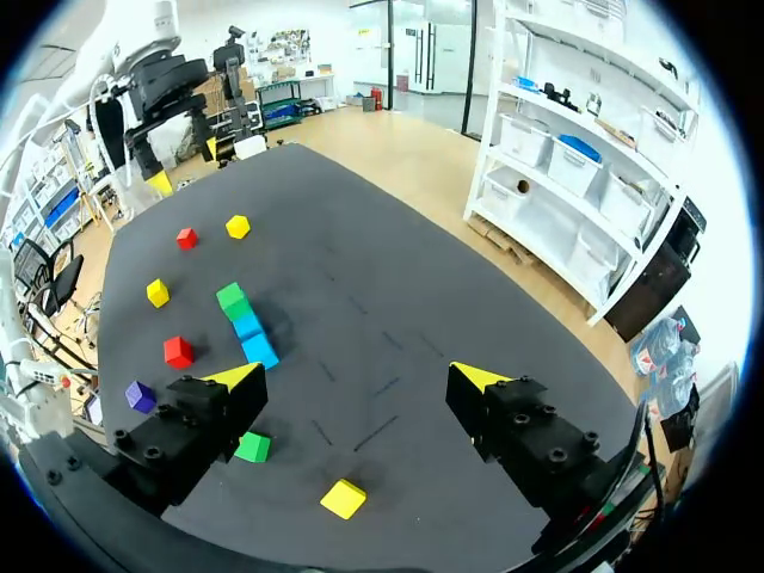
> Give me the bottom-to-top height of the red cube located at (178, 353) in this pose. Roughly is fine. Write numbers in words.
three centimetres
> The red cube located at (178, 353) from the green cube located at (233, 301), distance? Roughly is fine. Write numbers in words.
eleven centimetres
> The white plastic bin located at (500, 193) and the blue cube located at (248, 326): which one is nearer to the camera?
the blue cube
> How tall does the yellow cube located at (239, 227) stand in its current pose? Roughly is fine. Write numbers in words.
three centimetres
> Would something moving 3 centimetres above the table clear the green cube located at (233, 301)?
no
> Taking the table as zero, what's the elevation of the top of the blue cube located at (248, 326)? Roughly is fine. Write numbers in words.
three centimetres
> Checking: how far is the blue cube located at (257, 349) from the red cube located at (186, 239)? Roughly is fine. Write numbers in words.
thirty centimetres
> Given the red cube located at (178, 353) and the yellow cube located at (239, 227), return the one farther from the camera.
the yellow cube
